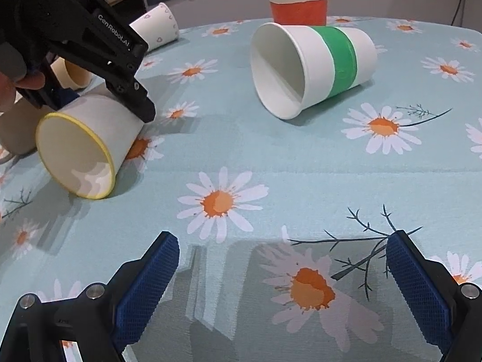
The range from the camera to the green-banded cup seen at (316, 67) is 17.2 centimetres.
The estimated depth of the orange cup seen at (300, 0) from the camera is 24.1 centimetres.
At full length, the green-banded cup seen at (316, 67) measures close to 10.2 centimetres.
